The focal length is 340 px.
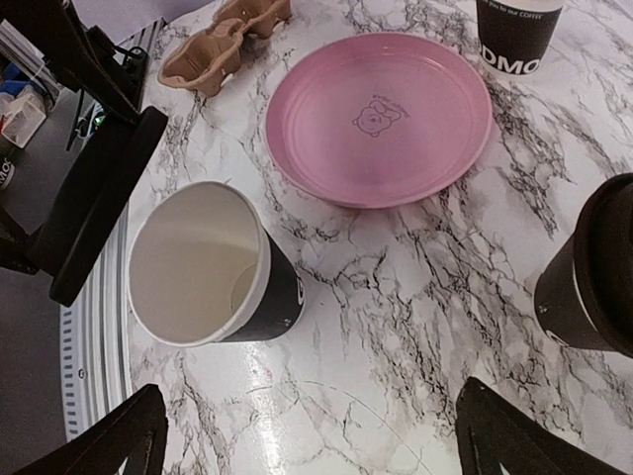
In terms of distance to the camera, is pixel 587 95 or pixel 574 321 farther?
pixel 587 95

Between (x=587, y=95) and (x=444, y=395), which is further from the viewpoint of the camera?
(x=587, y=95)

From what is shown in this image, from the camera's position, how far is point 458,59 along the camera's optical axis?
26.2 centimetres

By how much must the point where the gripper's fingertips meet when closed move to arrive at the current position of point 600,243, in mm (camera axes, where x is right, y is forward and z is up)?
(120, 12, 48)

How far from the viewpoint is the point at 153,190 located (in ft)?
1.139

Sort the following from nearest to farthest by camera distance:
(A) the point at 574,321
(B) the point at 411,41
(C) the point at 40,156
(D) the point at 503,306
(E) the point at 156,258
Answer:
(A) the point at 574,321 → (E) the point at 156,258 → (D) the point at 503,306 → (B) the point at 411,41 → (C) the point at 40,156

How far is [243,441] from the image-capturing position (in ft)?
0.743

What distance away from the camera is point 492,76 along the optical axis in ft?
0.912

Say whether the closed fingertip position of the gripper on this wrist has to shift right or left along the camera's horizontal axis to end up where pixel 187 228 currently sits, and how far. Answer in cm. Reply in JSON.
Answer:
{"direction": "left", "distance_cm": 7.3}

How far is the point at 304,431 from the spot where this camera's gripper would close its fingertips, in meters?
0.154

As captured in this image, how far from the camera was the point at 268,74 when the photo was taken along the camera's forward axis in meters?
0.361

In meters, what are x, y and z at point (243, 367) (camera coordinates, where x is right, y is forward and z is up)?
(-0.050, 0.249, -0.103)

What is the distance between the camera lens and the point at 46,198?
0.429 meters

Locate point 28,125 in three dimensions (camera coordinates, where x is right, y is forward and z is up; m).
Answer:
(-0.599, 0.530, 0.235)

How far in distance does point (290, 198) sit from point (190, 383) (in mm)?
180

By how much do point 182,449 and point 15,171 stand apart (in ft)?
2.168

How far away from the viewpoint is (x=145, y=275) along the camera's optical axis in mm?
179

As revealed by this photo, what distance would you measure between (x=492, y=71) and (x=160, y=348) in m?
0.408

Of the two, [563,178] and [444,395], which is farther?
[563,178]

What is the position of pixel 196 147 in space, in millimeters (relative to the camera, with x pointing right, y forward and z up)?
(-122, 350, 95)

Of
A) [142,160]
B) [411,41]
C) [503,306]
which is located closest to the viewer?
[142,160]

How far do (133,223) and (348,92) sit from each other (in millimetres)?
264

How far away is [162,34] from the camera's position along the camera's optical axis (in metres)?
0.500

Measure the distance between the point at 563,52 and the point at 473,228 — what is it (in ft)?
0.823

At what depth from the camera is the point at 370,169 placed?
273mm

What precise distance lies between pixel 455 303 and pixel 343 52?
10.27 inches

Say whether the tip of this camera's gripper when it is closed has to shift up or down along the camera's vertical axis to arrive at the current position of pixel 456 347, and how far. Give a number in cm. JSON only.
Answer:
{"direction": "down", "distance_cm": 2.5}
